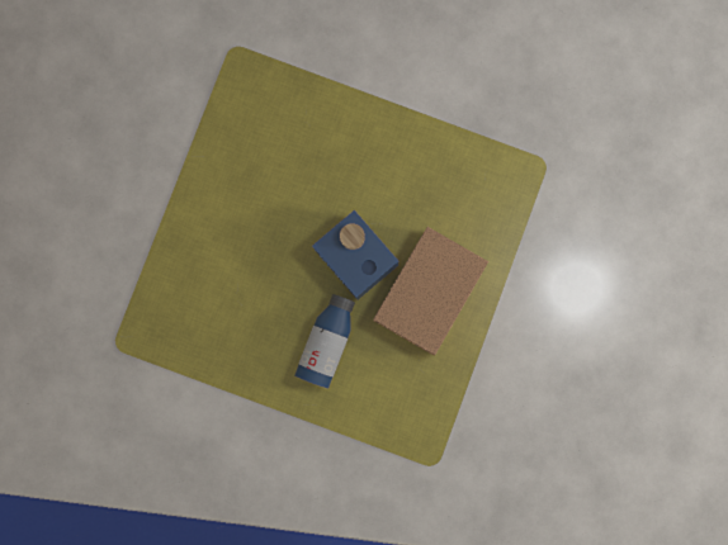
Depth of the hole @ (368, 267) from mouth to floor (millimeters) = 8
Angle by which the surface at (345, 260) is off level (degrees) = 0
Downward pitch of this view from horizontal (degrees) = 84
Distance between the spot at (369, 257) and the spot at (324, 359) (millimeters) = 132
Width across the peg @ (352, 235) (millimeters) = 29
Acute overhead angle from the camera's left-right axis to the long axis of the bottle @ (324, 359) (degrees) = 69
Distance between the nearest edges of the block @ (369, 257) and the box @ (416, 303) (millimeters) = 8
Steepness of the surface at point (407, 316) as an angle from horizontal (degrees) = 0
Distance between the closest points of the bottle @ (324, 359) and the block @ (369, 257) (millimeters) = 5
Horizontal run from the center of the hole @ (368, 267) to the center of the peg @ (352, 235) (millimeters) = 41
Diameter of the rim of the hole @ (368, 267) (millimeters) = 18
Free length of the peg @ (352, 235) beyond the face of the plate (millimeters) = 15
